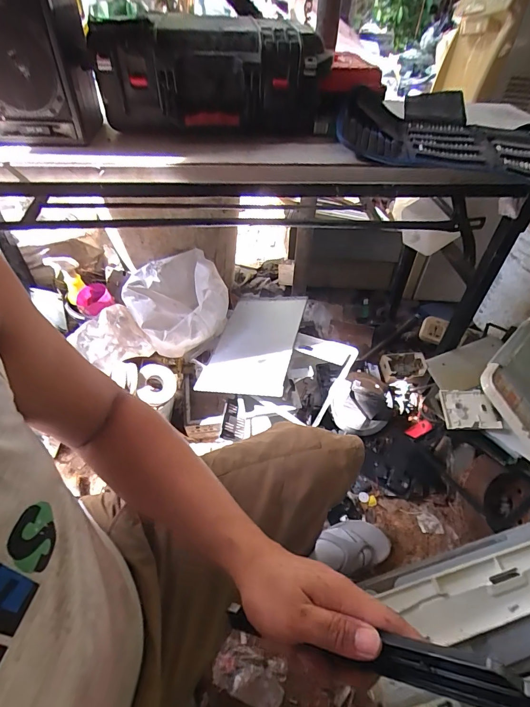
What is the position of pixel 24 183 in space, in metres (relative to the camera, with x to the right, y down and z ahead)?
(-0.366, -0.259, 0.560)

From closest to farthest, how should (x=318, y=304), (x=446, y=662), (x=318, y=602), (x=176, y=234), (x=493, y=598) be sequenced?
(x=446, y=662), (x=318, y=602), (x=493, y=598), (x=176, y=234), (x=318, y=304)

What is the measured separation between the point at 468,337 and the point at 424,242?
1.221 ft

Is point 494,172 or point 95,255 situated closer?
point 494,172

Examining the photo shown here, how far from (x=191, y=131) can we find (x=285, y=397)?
0.589 metres

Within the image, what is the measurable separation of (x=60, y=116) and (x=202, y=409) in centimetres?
75.9

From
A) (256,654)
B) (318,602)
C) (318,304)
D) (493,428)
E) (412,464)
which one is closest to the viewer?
(318,602)

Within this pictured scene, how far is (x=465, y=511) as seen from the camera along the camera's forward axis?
2.673ft

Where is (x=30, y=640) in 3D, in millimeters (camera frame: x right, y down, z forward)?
(-152, 186, 238)

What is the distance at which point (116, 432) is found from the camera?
0.352 m

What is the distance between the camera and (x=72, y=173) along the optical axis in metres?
0.547

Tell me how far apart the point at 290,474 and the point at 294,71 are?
0.617m

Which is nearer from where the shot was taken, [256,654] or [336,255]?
[256,654]

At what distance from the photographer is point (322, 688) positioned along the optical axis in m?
0.691

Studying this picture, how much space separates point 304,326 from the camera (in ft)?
3.958

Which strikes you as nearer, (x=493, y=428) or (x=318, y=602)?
(x=318, y=602)

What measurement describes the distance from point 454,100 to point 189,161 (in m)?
0.510

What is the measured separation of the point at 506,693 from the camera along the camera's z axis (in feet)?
0.667

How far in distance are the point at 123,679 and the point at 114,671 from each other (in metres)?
0.024

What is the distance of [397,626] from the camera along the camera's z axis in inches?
9.79

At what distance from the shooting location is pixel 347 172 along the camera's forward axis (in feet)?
1.864

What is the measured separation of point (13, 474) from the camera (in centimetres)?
22.4

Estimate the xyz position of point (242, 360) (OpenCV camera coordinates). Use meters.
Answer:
(-0.057, 0.019, 0.929)
